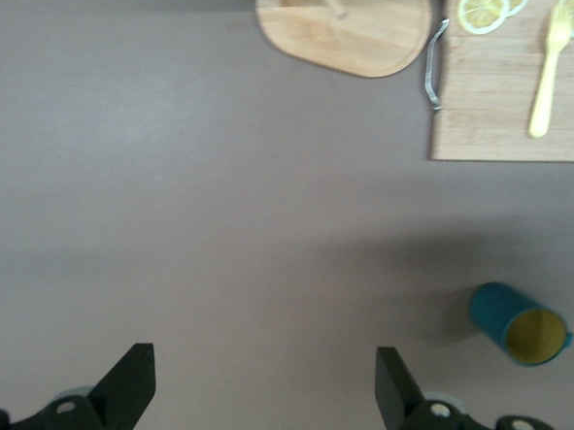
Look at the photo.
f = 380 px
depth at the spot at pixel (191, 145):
0.507 metres
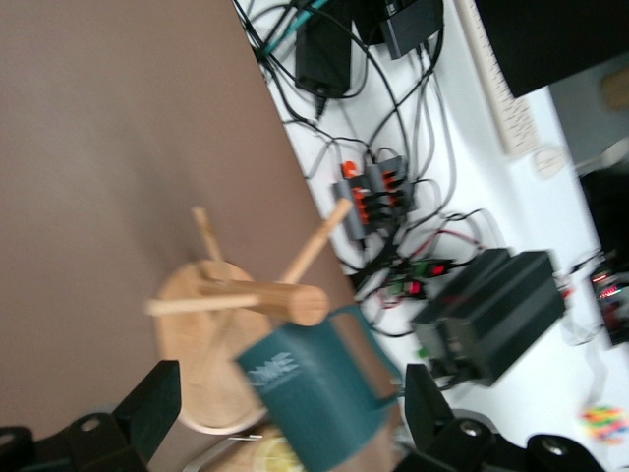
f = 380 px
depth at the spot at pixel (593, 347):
0.907 metres
